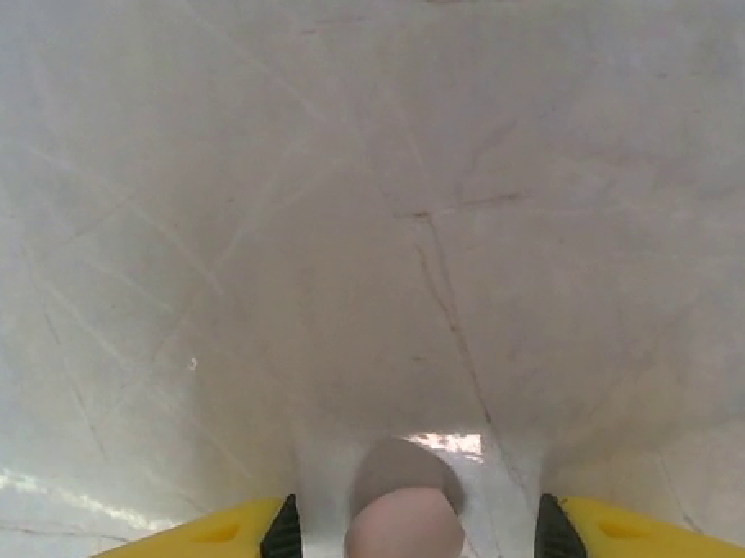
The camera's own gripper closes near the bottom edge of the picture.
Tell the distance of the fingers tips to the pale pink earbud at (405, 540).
0.9 centimeters.
